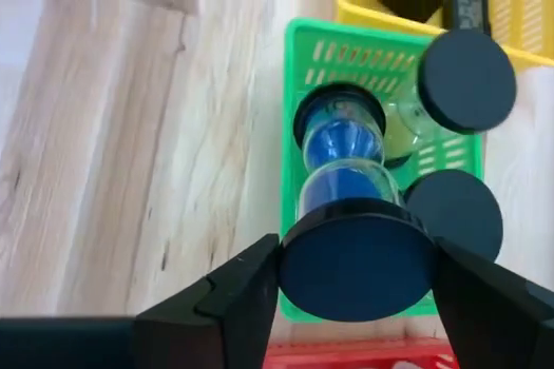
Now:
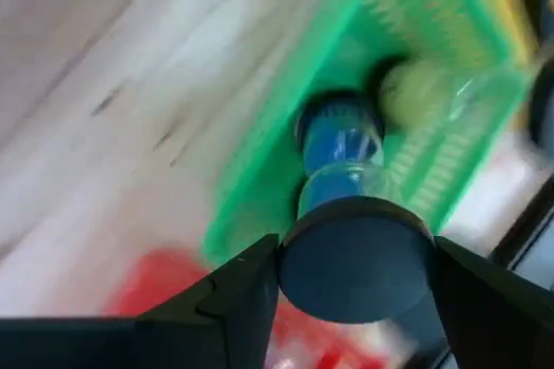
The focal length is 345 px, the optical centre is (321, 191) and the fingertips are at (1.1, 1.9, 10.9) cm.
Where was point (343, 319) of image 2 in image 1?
[349, 319]
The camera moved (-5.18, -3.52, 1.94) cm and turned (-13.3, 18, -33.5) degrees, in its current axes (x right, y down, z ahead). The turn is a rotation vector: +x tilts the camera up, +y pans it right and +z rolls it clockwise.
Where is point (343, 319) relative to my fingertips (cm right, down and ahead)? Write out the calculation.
Match in image 1: (349, 319)
Lens distortion: small
Corrected for the turn = (349, 319) rotated by (13.3, -18, 33.5) degrees = (193, 205)
Shift in x = 193 - 343 = -150 px
Pixels from centre = 193 - 321 = -128 px
Depth = (focal length × move right - pixels from centre × move ahead) / shift = (345 × (-5.18) - (-128) × 1.94) / (-150) = (-1787.1 - (-248.32)) / (-150) = -1538.78 / (-150) = 10.3 cm
Right of the camera = (x - centre x) × depth / focal length = (343 - 321) × 10.3 / 345 = 0.7 cm
Down from the camera = (y - centre y) × depth / focal length = (319 - 191) × 10.3 / 345 = 3.8 cm
Offset = (right, down, depth) - fingertips = (0.7, 3.8, 10.3) - (1.1, 1.9, 10.9) = (-0.4, 1.9, -0.6) cm
Between the fingers? maybe
